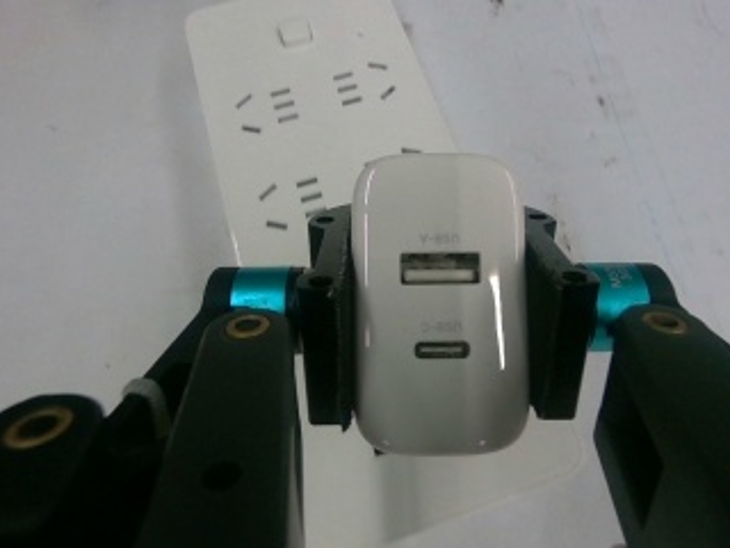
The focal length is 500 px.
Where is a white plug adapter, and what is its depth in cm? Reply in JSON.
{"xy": [436, 213], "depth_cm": 10.0}
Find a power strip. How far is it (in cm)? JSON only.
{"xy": [318, 103], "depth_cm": 18.8}
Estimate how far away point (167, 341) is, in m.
0.19
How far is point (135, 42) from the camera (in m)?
0.24
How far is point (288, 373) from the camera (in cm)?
6.8
